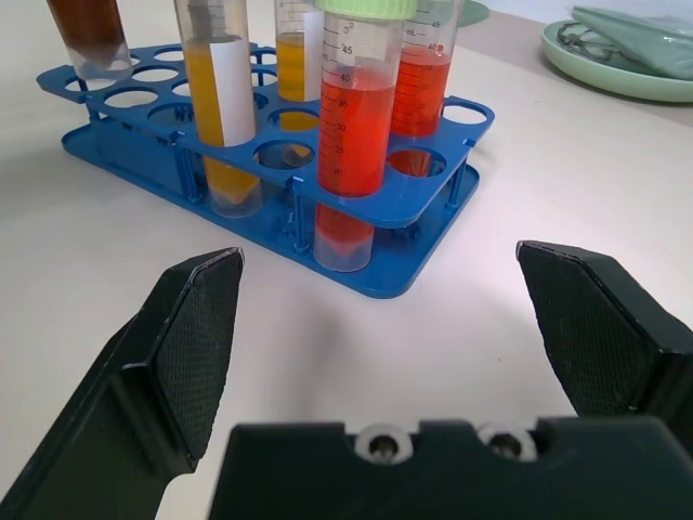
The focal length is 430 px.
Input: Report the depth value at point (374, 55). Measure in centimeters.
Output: 14.2 centimeters
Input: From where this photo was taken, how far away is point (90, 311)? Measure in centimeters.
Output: 17.5 centimeters
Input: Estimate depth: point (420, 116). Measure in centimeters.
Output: 21.4 centimeters
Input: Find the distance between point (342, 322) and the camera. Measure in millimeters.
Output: 181 millimeters
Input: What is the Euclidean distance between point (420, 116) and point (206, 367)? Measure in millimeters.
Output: 176 millimeters
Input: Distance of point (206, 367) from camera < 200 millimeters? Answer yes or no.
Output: yes
